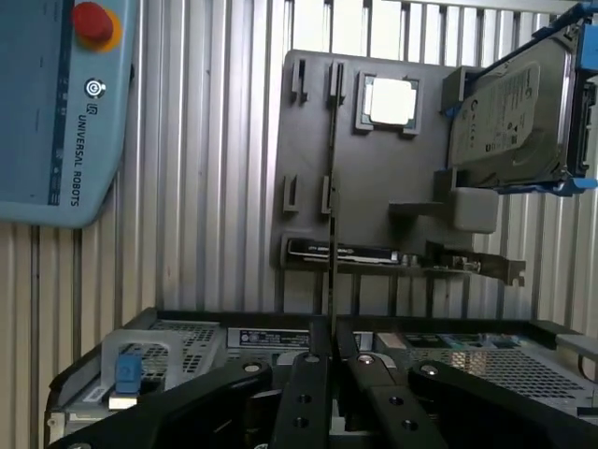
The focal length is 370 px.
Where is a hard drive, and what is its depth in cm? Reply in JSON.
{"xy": [519, 131], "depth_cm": 26.5}
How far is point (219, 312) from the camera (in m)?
0.364
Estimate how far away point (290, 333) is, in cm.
36.1
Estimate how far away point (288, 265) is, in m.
0.362
